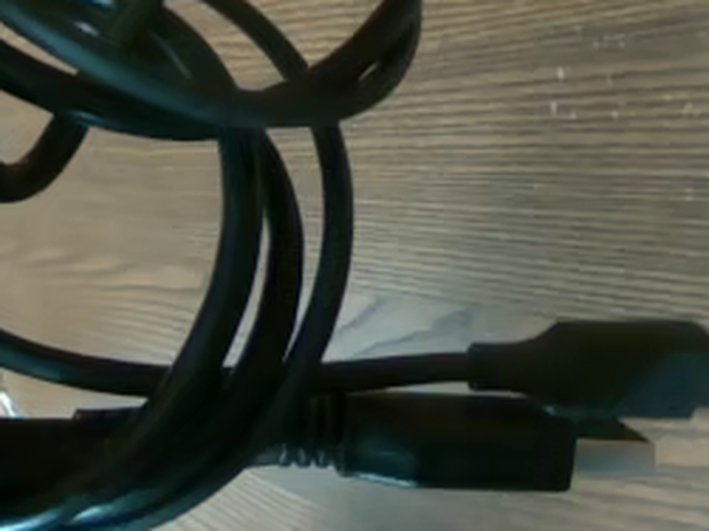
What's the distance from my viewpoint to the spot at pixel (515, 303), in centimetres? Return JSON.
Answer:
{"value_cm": 30.6}
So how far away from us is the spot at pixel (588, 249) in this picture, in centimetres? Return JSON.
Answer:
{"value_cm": 27.3}
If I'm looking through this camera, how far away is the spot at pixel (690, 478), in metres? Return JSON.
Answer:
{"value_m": 0.279}
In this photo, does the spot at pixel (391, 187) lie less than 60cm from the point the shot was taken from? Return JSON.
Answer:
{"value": true}
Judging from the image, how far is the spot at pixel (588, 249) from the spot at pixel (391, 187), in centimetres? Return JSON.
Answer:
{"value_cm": 8.4}
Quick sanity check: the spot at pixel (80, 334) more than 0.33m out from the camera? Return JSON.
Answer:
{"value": true}
